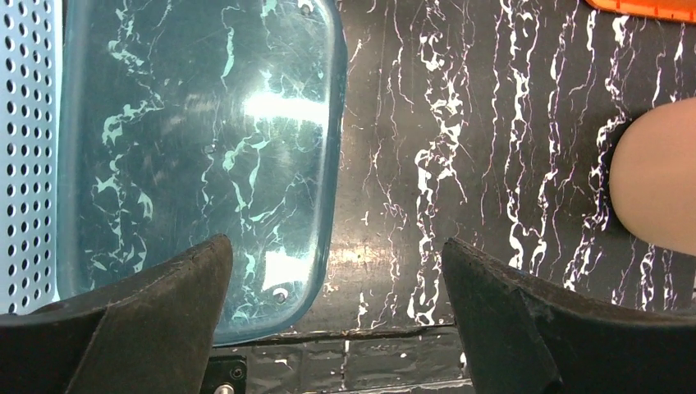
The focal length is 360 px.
Compared with the fingertips, the tub at (x=25, y=148) sits off to the side by 0.24m to the left.
The remaining forward travel before the fingers are even with the tub at (x=25, y=148) is 0.12m.
